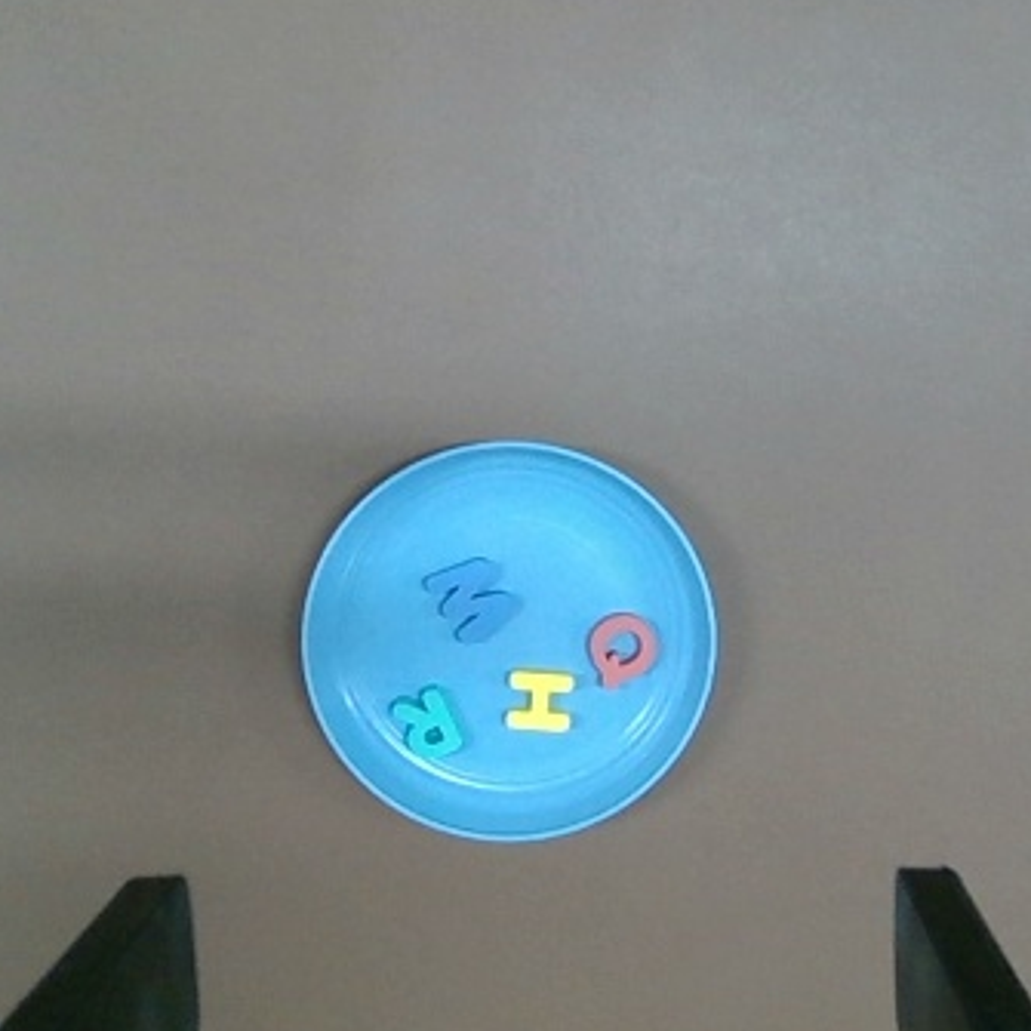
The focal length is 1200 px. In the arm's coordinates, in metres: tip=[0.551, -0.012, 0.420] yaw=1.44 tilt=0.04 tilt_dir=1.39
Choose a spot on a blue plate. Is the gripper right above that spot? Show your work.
Blue plate: at (512, 604)
Where the gripper would land: (559, 477)
Offset right in the image ≈ -0.024 m
Offset up in the image ≈ -0.063 m
Image right, in the arm's axes = (cos(yaw), sin(yaw)) = (cos(1.44), sin(1.44)) = (0.130, 0.991)
Image up, in the arm's axes = (-sin(yaw), cos(yaw)) = (-0.991, 0.130)
Move = offset right × image right + offset up × image up = -0.024 × (0.130, 0.991) + (-0.063) × (-0.991, 0.130) = (0.059, -0.032) m
New position = tip + move = (0.551, -0.012) + (0.059, -0.032) = (0.610, -0.044) m
Distance to move = √(0.059² + (-0.032)²) = 0.067 m
Lined up (within 0.02 m)? 0.067 ≥ 0.02, so no
